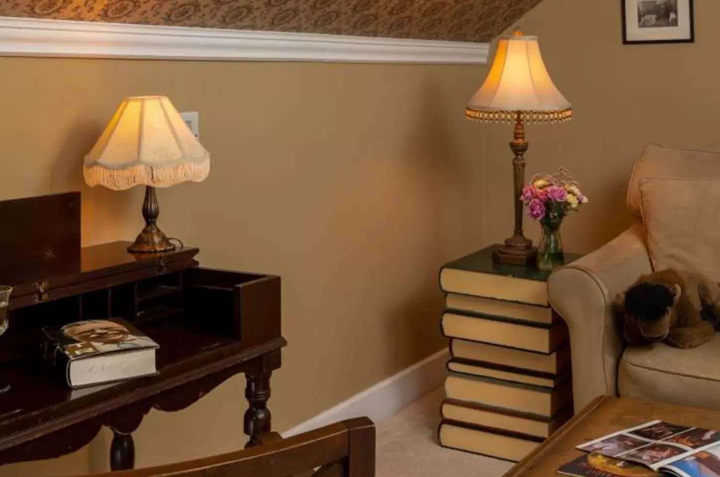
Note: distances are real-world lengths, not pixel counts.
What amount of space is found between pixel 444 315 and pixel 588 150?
1156 millimetres

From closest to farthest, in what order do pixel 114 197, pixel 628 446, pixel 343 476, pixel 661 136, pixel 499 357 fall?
pixel 343 476
pixel 628 446
pixel 114 197
pixel 499 357
pixel 661 136

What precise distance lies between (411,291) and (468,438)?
69 centimetres

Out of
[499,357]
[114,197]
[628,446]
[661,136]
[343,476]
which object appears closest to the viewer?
[343,476]

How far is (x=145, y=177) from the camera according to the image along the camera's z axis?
2313mm

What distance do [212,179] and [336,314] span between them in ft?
2.62

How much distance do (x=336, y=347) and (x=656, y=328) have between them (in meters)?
1.12

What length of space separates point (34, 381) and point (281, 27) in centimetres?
149

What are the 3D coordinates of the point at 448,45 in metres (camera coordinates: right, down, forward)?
(0.34, -0.74, 4.05)

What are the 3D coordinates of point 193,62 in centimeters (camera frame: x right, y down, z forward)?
(-45, -47, 285)

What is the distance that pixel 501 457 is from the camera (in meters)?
3.41

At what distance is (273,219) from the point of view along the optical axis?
3186mm

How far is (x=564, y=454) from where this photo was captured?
7.21 feet

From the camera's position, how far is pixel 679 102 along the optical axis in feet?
13.2

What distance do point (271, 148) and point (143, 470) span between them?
2034 millimetres

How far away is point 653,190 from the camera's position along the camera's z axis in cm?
338

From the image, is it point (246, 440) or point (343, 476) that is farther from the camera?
point (246, 440)

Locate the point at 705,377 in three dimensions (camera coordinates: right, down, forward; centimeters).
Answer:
(94, 38, 282)

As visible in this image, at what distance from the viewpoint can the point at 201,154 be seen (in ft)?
7.97

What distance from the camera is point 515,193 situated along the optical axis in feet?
11.9

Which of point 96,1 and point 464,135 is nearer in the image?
point 96,1

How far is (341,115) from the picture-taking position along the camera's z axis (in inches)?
137
